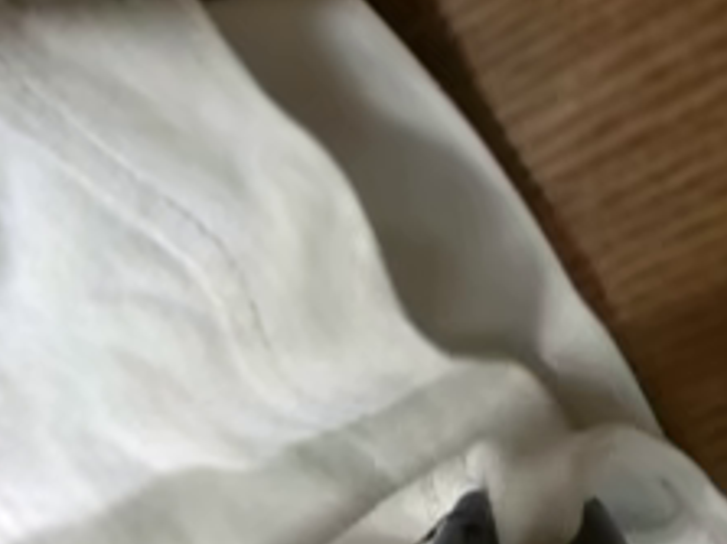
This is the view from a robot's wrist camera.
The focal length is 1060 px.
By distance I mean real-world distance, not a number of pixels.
Pixel (249, 460) lies at a distance from pixel (164, 428) of about 1.1 cm.
Of pixel (66, 369) and pixel (660, 249), the lower depth value goes to pixel (660, 249).
Pixel (301, 346) has a depth from the camera of 12.5 cm.
Pixel (692, 340) is at a depth of 11.1 cm.
The camera is separated from pixel (164, 428) by 13.9 cm.
The distance separating pixel (17, 324) and pixel (301, 346) is roughly 3.6 cm.
Judging by eye, pixel (17, 324) is 13.7 cm from the camera.
From the lens, pixel (249, 460) is about 13.8 cm away.
